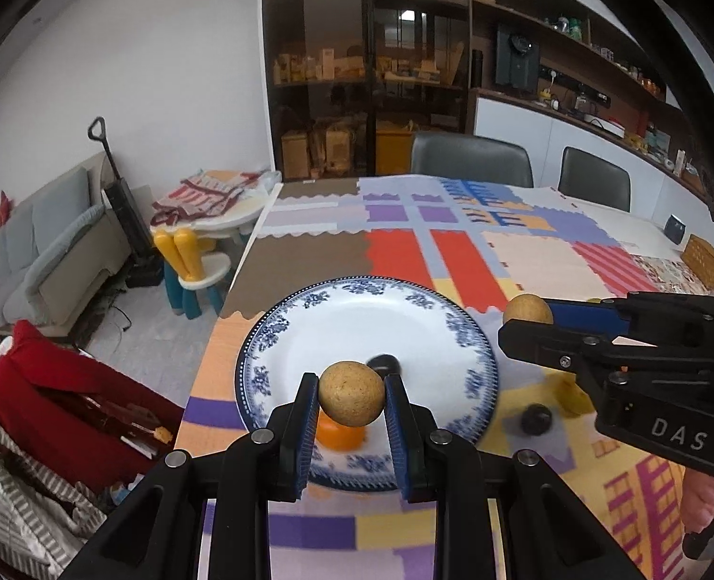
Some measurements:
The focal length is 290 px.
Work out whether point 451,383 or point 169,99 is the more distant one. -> point 169,99
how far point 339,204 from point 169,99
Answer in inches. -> 57.6
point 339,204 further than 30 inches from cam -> No.
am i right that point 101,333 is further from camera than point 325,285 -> Yes.
